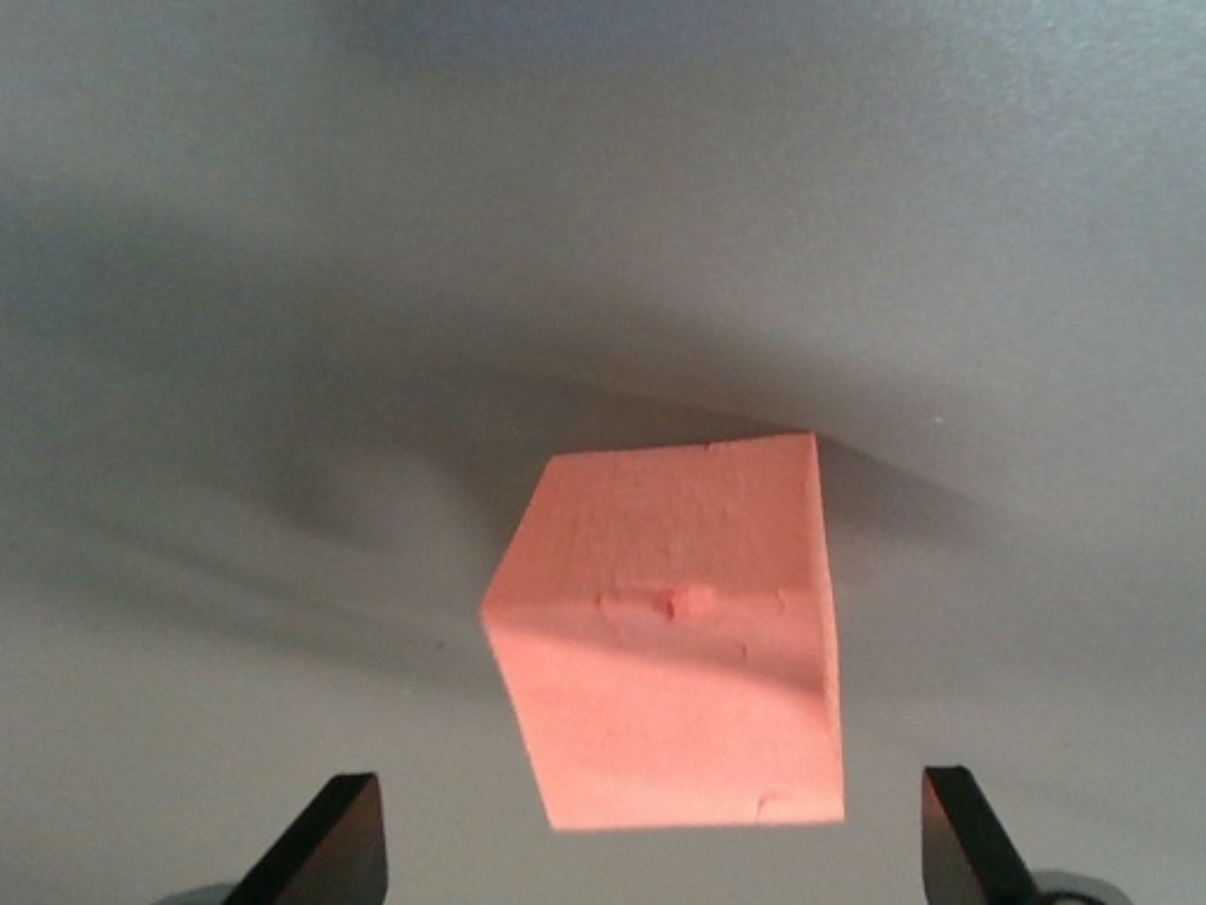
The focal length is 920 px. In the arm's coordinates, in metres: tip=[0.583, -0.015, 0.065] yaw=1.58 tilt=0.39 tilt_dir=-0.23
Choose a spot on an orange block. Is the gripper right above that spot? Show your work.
Orange block: at (675, 627)
Where the gripper would land: (664, 732)
Gap right in the image ≈ 0.002 m
Gap up in the image ≈ 0.025 m
Image right, in the arm's axes = (cos(yaw), sin(yaw)) = (cos(1.58), sin(1.58)) = (-0.009, 1.000)
Image up, in the arm's axes = (-sin(yaw), cos(yaw)) = (-1.000, -0.009)
Move = gap right × image right + gap up × image up = 0.002 × (-0.009, 1.000) + 0.025 × (-1.000, -0.009) = (-0.025, 0.002) m
Goal = tip + move = (0.583, -0.015) + (-0.025, 0.002) = (0.558, -0.013) m
Length of the move = √((-0.025)² + 0.002²) = 0.025 m
Lined up (within 0.02 m)? 0.025 ≥ 0.02, so no
